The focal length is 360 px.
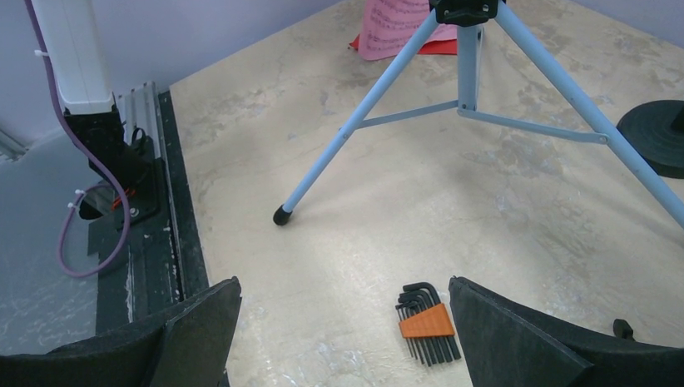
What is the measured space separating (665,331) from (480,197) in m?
0.20

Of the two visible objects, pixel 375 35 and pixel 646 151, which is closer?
pixel 646 151

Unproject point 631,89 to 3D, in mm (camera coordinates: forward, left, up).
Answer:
(458, -377, 135)

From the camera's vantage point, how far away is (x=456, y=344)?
333 millimetres

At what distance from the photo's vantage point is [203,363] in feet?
0.35

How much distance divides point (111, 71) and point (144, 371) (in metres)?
0.84

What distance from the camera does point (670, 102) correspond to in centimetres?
41.2

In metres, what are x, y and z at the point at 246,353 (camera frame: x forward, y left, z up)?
(0.390, 0.103, -0.173)

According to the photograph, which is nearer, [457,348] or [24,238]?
[457,348]

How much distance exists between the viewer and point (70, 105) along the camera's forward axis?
0.47m

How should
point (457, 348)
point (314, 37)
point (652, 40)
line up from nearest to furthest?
point (457, 348) < point (652, 40) < point (314, 37)

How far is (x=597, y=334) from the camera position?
0.261ft

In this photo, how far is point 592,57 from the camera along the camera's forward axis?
1.669ft

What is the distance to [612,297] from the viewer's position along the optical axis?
326 millimetres

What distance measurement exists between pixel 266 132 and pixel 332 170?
15.7 centimetres

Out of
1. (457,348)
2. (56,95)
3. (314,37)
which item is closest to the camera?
(457,348)

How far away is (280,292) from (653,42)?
61.0cm

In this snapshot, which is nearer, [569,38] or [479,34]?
[479,34]

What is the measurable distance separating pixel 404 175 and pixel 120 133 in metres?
0.41

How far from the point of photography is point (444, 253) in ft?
1.30

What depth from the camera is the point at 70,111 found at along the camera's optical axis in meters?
0.47

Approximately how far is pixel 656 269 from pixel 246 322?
421 mm

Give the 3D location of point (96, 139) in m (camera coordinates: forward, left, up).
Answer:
(0.502, 0.339, 0.075)
